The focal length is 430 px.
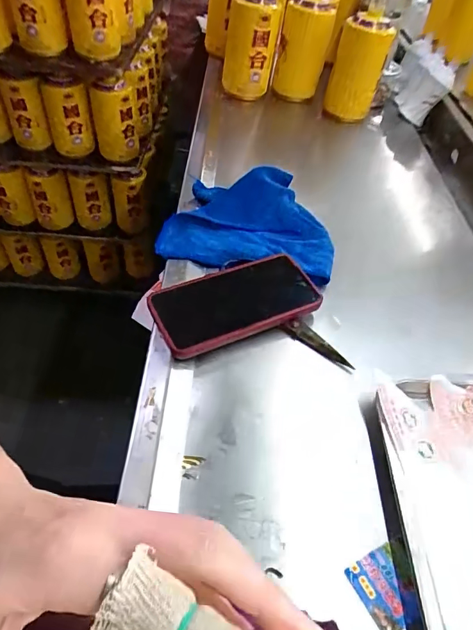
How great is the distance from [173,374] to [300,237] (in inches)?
9.73

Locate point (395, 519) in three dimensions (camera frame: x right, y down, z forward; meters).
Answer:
(0.119, 0.154, 0.324)

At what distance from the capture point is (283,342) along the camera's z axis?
430mm

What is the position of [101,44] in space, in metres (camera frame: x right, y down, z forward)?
(-0.253, -0.508, 0.810)

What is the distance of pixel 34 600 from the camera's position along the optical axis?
163mm

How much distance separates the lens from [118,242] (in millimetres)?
1193

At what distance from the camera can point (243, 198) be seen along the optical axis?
0.56 m

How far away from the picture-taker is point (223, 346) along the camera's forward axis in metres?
0.42

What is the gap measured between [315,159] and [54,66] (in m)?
0.63

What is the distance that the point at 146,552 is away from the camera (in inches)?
6.63

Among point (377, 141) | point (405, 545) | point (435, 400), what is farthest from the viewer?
point (377, 141)

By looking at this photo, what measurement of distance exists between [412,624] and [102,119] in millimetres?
992

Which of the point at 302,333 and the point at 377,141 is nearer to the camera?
the point at 302,333

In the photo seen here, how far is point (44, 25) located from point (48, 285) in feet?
2.32

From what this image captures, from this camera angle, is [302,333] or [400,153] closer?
[302,333]

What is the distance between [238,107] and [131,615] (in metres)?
0.92

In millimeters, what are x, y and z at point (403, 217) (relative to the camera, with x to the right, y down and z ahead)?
(457, -268, 1183)

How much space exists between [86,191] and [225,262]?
0.68m

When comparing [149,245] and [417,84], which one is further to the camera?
[149,245]

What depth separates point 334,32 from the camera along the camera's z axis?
91.8 cm

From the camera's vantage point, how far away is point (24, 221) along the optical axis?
1.09 meters

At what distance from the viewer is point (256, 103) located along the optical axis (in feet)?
2.90

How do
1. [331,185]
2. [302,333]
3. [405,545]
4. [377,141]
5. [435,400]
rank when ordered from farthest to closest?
[331,185], [377,141], [302,333], [435,400], [405,545]
